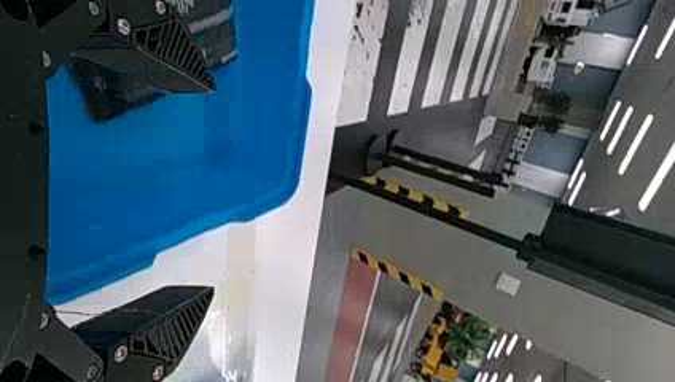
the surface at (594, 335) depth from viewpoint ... 205 centimeters.
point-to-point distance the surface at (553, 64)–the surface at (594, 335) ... 773 centimeters.
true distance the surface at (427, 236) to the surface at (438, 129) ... 185 centimeters.
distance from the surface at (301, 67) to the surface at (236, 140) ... 10 centimeters.
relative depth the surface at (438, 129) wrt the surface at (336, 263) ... 119 centimeters.
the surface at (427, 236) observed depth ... 249 centimeters.
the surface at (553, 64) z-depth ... 787 centimeters.
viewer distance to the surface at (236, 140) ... 35 centimeters.
